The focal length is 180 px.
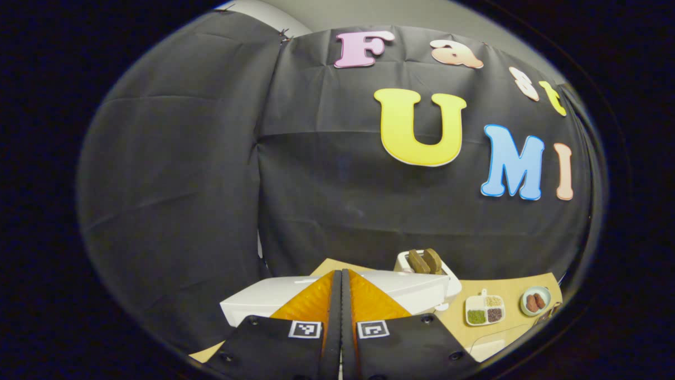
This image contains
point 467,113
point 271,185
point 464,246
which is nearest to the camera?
point 467,113

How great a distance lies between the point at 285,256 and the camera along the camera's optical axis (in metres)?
0.812

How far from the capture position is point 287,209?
0.769 metres

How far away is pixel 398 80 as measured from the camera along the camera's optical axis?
573 millimetres

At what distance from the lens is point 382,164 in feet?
2.091

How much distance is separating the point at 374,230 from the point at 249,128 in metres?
0.757

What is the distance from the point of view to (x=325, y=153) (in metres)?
0.695

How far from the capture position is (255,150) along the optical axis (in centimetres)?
76.5

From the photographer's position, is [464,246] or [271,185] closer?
[464,246]

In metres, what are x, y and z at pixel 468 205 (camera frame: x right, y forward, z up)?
(0.507, 0.551, -0.065)

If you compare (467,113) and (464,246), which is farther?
(464,246)

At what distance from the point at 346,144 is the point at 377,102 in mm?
234

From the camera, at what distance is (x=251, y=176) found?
74.8cm

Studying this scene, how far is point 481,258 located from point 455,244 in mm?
186

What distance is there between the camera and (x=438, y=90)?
0.519 meters

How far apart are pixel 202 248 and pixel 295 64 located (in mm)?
1083

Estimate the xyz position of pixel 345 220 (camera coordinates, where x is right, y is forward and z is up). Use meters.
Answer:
(0.031, 0.699, -0.139)

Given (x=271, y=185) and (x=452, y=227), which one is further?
(x=271, y=185)

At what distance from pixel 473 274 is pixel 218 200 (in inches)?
46.35

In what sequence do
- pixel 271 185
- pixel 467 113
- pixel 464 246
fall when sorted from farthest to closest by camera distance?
1. pixel 271 185
2. pixel 464 246
3. pixel 467 113

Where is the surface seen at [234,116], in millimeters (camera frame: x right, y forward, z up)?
(-453, 623, 369)

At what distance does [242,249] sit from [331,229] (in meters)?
0.434

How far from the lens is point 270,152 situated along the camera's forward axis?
770mm
